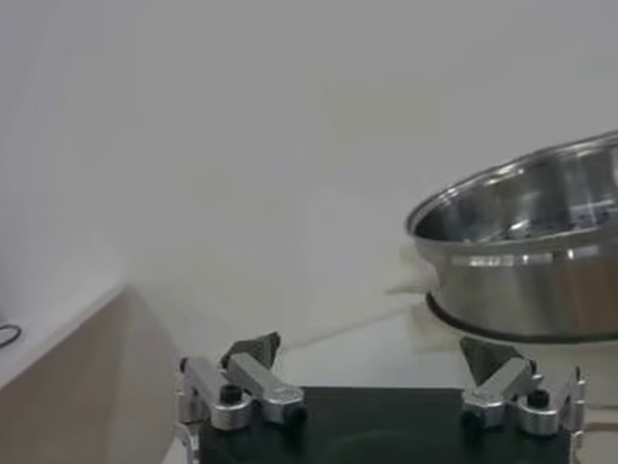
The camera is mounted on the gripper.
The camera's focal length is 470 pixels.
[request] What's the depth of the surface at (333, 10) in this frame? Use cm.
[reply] 68.4
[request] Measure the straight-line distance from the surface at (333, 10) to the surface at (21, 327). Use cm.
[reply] 64.6
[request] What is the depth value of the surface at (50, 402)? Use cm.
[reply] 86.2
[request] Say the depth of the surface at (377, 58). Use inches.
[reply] 27.2
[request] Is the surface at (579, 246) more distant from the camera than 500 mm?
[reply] no
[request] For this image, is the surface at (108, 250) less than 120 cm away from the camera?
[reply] yes
